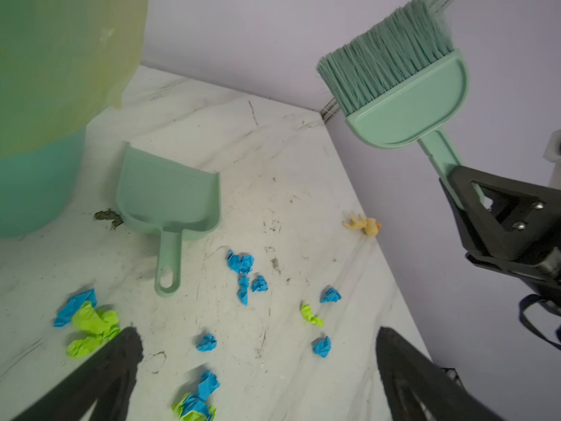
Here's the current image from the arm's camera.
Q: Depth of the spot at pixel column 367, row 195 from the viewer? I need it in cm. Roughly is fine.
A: Close to 73 centimeters.
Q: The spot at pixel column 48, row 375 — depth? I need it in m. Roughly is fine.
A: Around 0.20 meters.
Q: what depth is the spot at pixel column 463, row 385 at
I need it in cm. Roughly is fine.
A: Maybe 60 centimeters.
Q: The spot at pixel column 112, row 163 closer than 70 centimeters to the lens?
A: yes
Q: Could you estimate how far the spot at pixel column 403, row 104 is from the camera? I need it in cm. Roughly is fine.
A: The camera is 24 centimeters from the spot at pixel column 403, row 104.
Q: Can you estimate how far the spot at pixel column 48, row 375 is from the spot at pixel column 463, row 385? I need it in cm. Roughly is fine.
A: It's about 79 centimeters.
